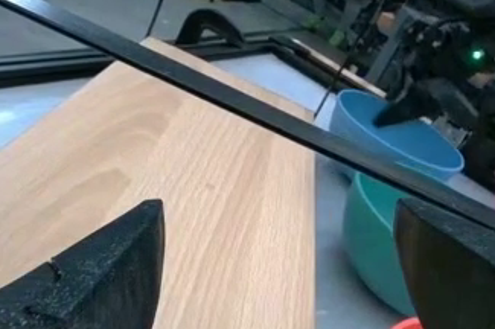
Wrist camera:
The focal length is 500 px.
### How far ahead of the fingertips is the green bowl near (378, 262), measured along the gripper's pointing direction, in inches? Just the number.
8.6

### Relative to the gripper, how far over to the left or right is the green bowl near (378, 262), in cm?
right 9.5

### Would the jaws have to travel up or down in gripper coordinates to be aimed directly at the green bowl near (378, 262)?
down

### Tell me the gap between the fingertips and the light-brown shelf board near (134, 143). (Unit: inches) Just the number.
10.6

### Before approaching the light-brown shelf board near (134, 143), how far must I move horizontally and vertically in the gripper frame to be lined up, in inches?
left 3.4, down 2.9

